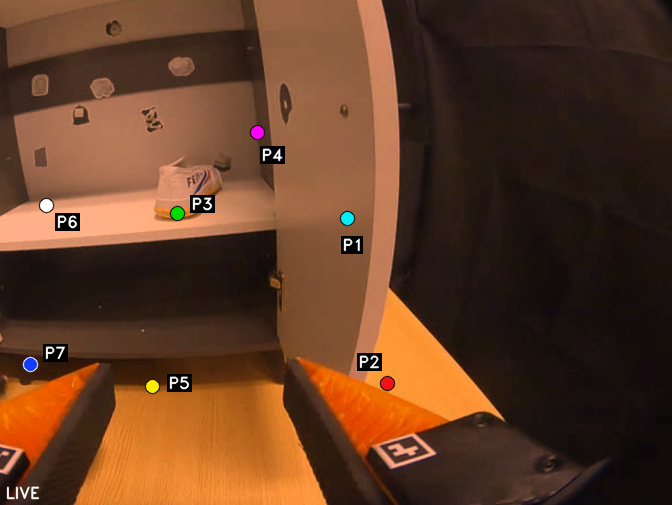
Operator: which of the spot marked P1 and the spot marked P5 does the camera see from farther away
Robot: The spot marked P5
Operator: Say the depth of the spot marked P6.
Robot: 0.481 m
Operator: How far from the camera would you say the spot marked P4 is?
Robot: 0.638 m
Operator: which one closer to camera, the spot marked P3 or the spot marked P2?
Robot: The spot marked P3
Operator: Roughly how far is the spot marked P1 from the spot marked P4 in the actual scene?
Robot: 0.498 m
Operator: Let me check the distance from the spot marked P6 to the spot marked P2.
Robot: 0.726 m
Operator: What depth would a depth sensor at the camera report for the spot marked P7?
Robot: 0.478 m
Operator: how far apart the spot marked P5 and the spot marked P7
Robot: 0.271 m
